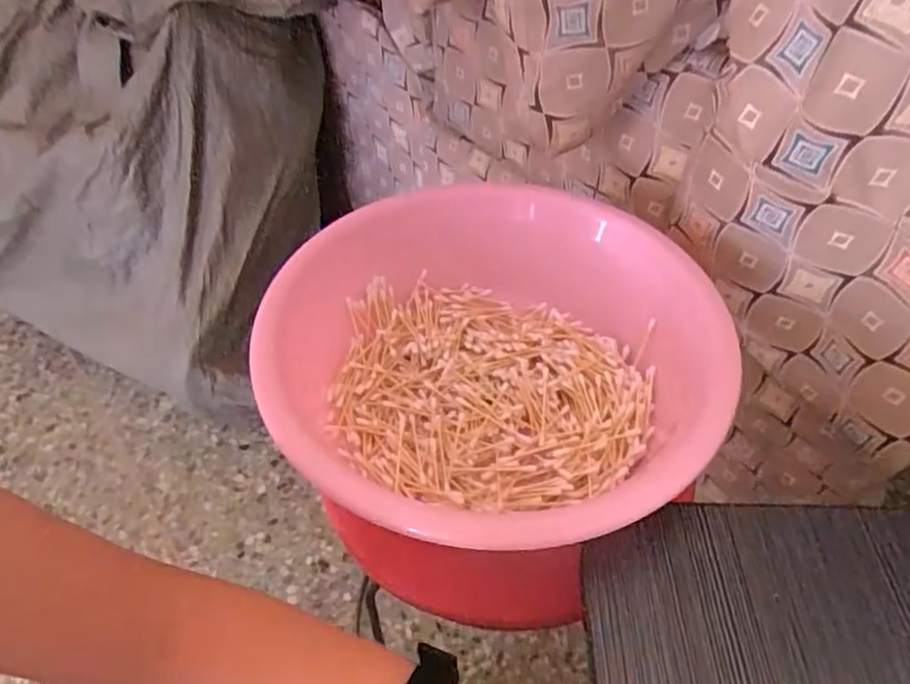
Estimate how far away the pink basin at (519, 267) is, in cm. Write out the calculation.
Edges: (251, 368), (742, 368)
Physical span ≈ 38.2 cm
Apparent span = 742 − 251 = 491 px
Focal length ≈ 640 px
Distance from the camera = focal length × physical span / apparent span = 640 × 38.2 / 491 = 49.8 cm
